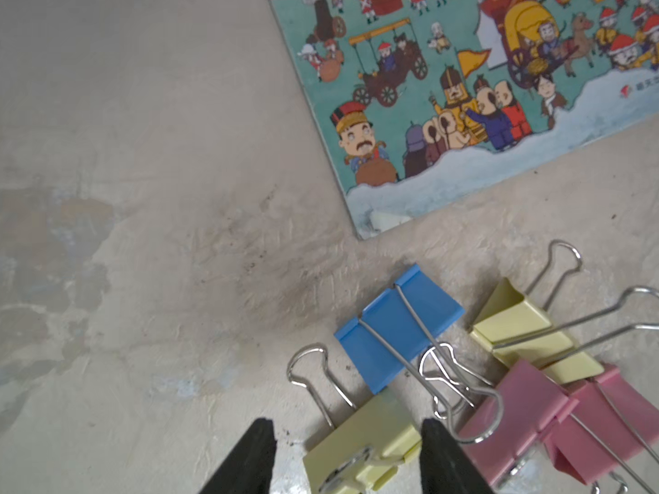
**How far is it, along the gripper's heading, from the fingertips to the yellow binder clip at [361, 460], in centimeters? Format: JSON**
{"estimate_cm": 1.9}

